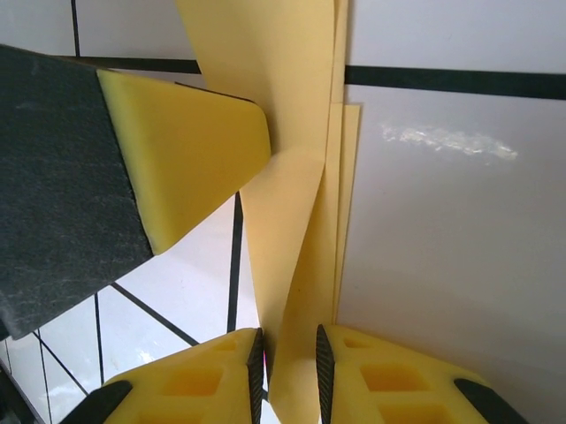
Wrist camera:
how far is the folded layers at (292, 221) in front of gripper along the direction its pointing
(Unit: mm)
12
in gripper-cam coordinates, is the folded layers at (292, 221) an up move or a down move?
up
